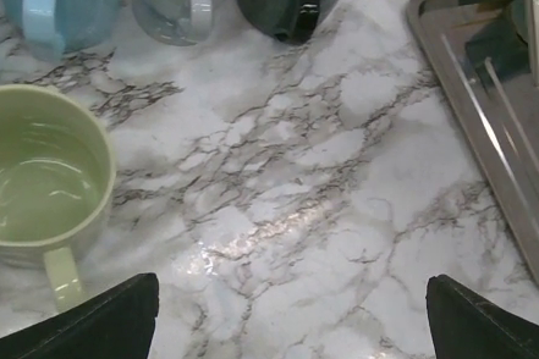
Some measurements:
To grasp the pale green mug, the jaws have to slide left.
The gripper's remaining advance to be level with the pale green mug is 15cm.
